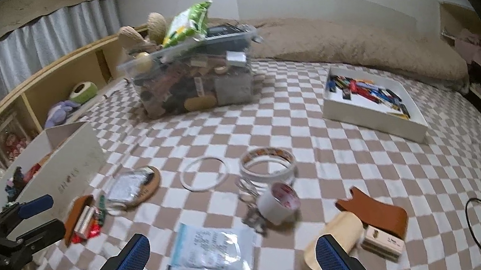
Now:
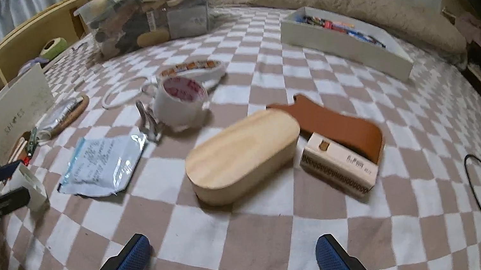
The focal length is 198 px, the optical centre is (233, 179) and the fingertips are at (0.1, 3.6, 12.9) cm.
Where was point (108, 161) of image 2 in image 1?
[228, 251]
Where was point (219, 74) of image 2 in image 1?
[294, 169]
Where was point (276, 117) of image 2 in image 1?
[349, 218]
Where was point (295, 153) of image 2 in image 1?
[358, 239]
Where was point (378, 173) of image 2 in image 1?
[403, 243]
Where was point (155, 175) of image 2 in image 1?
[270, 261]
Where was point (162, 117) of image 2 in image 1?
[269, 216]
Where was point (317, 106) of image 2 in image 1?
[367, 197]
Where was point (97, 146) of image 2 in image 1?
[209, 236]
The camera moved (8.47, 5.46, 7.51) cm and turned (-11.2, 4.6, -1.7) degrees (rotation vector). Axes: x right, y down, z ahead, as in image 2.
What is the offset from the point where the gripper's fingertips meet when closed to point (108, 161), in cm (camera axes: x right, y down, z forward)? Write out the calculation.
Same point in image 1: (228, 251)
Lens distortion: too large to triangulate
Estimated depth ≈ 14.8 cm
Right of the camera ≈ -11.0 cm
Down from the camera ≈ -1.6 cm
Offset = (right, down, depth) − fingertips = (-11.0, -1.6, 14.8) − (0.1, 3.6, 12.9) = (-11.1, -5.2, 1.9) cm
Between the fingers? no
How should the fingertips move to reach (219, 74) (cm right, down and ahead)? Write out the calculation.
Same point in image 1: (294, 169)
Lens distortion: too large to triangulate
Estimated depth ≈ 20.5 cm
Right of the camera ≈ -1.7 cm
Down from the camera ≈ -12.1 cm
Offset = (right, down, depth) − fingertips = (-1.7, -12.1, 20.5) − (0.1, 3.6, 12.9) = (-1.8, -15.7, 7.6) cm
Between the fingers? no
